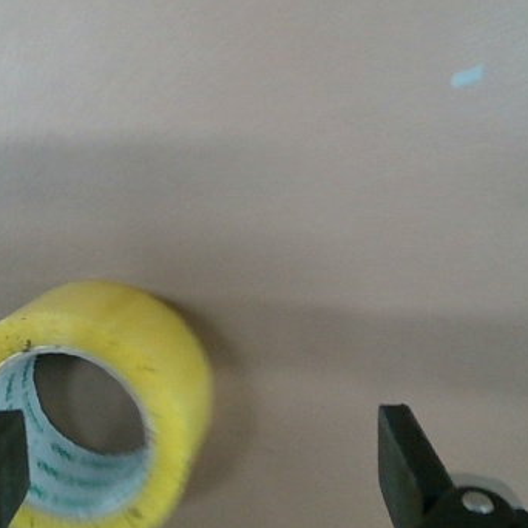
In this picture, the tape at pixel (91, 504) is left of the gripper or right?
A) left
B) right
A) left

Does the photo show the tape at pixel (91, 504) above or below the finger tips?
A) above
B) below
B) below

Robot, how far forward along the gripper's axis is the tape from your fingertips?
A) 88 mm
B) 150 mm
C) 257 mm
A) 88 mm

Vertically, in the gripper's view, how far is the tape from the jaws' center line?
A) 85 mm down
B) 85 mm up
A) 85 mm down

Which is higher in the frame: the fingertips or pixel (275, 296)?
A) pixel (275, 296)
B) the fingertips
A) pixel (275, 296)

